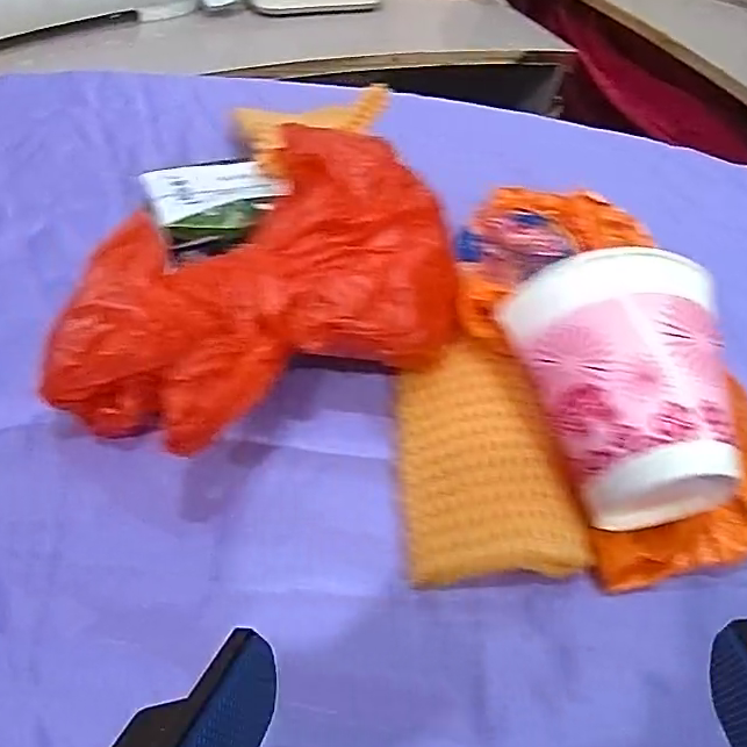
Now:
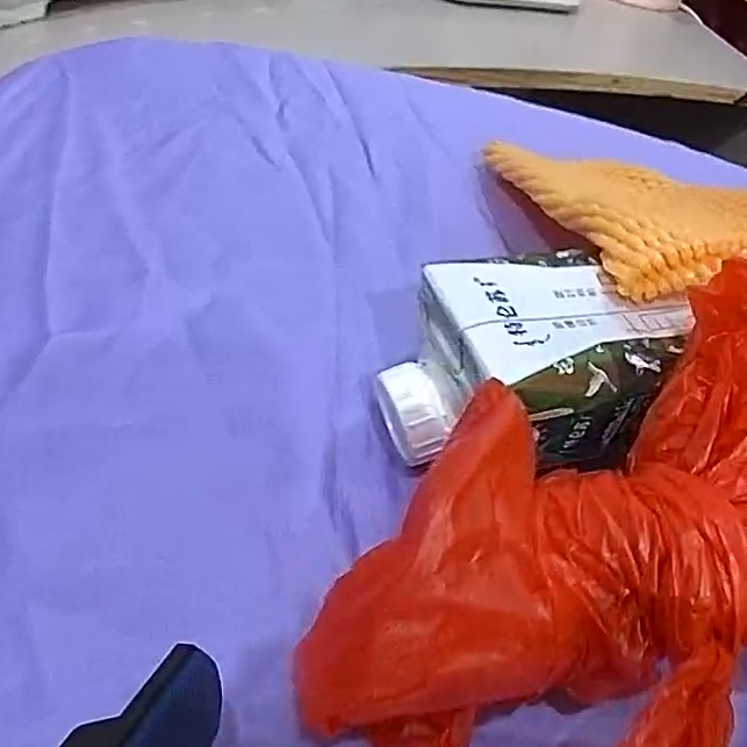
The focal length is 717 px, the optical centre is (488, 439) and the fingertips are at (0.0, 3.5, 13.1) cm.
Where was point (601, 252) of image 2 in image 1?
[257, 152]
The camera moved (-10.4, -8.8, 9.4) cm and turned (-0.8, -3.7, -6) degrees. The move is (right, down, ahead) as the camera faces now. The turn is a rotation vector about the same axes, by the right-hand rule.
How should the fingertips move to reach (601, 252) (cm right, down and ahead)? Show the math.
In image 1: (257, 152)
Lens distortion: too large to triangulate
Estimated depth ≈ 19.9 cm
Right of the camera = (x − centre x) × depth / focal length = (601 − 488) × 19.9 / 717 = 3.1 cm
Down from the camera = (y − centre y) × depth / focal length = (252 − 439) × 19.9 / 717 = -5.2 cm
Offset = (right, down, depth) − fingertips = (3.1, -5.2, 19.9) − (0.0, 3.5, 13.1) = (3.1, -8.7, 6.8) cm
Would the fingertips close on that exact spot? no
